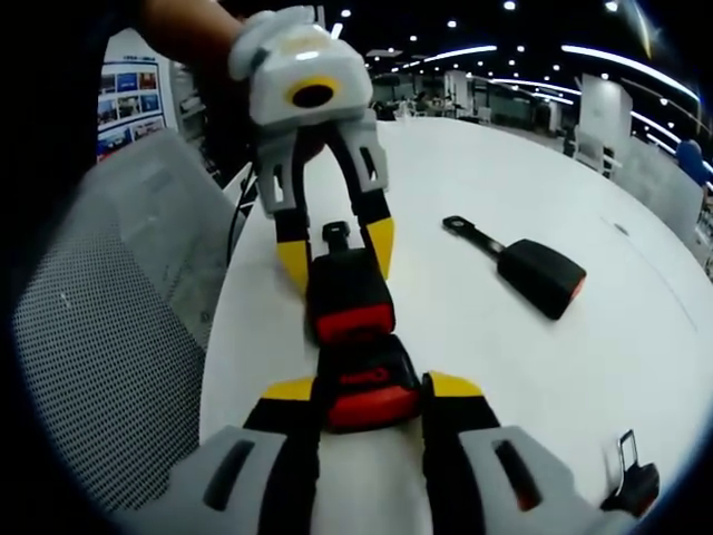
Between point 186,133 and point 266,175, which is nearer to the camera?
point 266,175

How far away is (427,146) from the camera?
21.87 inches

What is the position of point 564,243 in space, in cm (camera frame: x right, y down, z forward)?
(23.8, -3.5, 20.2)

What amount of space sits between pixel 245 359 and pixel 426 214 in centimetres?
23.3

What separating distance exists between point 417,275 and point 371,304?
0.230ft

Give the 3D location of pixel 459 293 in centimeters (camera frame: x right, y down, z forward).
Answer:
(7.2, 1.5, 16.7)

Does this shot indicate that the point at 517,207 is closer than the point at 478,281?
No

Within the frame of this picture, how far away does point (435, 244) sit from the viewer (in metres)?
0.215

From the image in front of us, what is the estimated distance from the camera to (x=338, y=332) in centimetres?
12.8

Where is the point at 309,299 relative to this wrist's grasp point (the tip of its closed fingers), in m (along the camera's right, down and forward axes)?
(-0.038, -0.046, 0.016)

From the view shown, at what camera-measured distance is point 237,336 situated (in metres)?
0.153

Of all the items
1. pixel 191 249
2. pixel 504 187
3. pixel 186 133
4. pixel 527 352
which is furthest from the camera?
pixel 186 133

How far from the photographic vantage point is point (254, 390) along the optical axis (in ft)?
0.397

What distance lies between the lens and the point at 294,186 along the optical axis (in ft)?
0.512

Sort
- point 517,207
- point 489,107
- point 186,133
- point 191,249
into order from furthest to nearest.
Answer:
1. point 489,107
2. point 186,133
3. point 517,207
4. point 191,249

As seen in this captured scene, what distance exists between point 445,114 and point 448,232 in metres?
5.536

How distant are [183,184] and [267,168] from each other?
16.6 centimetres

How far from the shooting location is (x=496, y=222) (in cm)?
24.0

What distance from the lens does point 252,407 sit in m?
0.112

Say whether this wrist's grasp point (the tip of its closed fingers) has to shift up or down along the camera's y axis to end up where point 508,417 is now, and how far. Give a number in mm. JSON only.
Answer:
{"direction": "down", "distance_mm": 18}

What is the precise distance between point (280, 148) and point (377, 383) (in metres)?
0.162

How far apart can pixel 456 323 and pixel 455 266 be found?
0.060m

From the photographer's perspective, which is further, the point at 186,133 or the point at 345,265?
the point at 186,133

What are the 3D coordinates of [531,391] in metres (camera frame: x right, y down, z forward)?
(0.101, 0.071, 0.101)

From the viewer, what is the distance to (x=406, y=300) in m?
0.168

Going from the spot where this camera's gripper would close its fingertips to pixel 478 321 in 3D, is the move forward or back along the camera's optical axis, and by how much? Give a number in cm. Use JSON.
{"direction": "forward", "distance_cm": 2.1}

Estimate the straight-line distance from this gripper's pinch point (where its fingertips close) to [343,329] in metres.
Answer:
0.034
